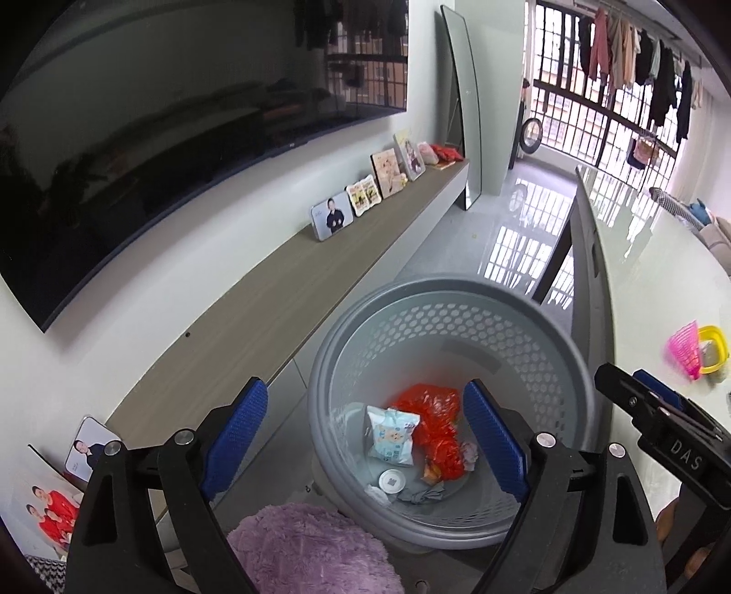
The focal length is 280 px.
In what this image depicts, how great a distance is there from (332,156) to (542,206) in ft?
6.47

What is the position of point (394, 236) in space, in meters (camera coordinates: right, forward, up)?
(0.100, 0.912, 0.232)

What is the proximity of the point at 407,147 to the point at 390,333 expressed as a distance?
3.843ft

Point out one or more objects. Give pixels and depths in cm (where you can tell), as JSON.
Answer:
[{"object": "pale blue snack packet", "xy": [391, 433], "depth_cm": 36.1}, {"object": "small white round lid", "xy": [391, 481], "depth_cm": 36.9}, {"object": "pink mesh basket", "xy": [685, 349]}, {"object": "grey perforated plastic basket", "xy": [457, 311], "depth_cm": 31.6}, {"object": "crumpled red plastic bag", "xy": [433, 420], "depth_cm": 36.2}]

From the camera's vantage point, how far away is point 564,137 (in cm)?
245.9

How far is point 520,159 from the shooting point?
8.981 feet

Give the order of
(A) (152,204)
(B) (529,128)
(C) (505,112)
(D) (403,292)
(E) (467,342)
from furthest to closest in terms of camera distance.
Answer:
(B) (529,128) > (C) (505,112) > (A) (152,204) > (E) (467,342) > (D) (403,292)

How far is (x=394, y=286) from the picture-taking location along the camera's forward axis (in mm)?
281

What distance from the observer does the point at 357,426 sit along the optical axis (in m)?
0.34

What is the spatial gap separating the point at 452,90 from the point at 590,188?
1420 millimetres

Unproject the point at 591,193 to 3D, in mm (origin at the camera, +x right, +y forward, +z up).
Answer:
(541, 466, 267)

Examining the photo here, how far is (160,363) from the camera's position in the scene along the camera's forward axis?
58.2cm

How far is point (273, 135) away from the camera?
0.57 m

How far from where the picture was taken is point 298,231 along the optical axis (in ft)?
3.03

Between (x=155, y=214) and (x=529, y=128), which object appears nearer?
(x=155, y=214)

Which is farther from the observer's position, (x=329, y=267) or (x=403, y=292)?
(x=329, y=267)

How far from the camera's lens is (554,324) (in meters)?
0.24

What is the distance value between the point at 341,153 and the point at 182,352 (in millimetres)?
847
